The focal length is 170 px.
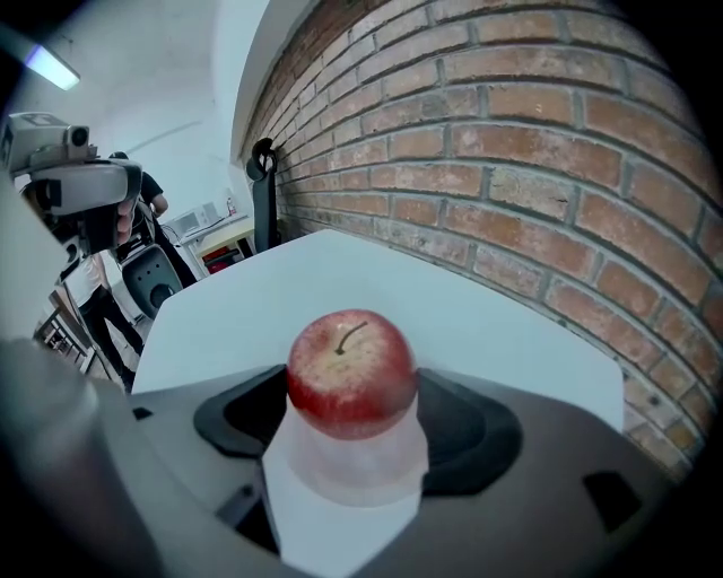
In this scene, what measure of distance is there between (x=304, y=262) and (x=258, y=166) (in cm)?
55.4

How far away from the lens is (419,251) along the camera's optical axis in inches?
13.42

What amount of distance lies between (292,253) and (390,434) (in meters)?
0.462

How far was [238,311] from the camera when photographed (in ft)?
0.924

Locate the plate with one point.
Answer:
(353, 467)

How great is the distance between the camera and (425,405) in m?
0.070

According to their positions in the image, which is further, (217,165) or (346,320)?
(217,165)

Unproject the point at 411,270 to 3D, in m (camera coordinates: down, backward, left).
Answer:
(-0.035, -0.323, -0.111)

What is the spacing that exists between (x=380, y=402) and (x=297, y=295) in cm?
26.7

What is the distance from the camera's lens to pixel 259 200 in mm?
724

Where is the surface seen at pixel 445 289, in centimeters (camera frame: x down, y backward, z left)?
(0.2, -26.5, -15.1)

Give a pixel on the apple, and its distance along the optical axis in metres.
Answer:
(350, 369), 0.068 metres

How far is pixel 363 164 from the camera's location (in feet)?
1.128

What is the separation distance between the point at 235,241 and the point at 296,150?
0.689 meters

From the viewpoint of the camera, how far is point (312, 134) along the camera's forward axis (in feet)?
1.386

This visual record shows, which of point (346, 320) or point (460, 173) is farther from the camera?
point (460, 173)

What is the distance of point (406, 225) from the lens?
0.338m

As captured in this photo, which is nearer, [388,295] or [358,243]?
[388,295]

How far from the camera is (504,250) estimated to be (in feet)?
0.669
